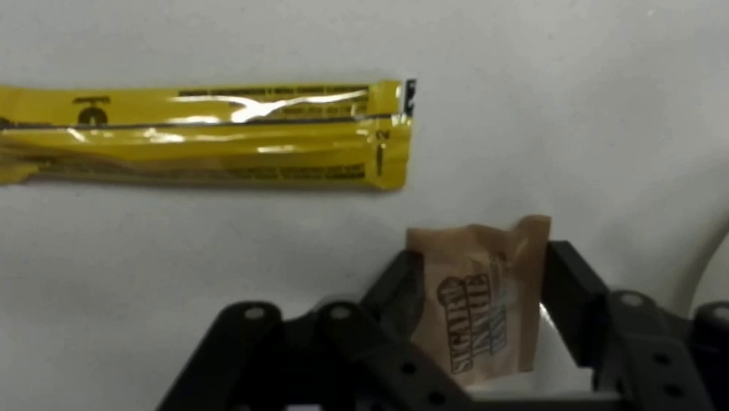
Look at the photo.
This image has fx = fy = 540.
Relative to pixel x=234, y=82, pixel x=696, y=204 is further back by 0.043 meters.
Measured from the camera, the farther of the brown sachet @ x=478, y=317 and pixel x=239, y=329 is the brown sachet @ x=478, y=317.
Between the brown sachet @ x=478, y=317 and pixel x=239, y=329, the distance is 0.075 meters.
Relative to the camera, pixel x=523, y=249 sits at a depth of 0.158 meters.
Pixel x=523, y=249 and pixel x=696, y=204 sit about 0.065 meters from each other.
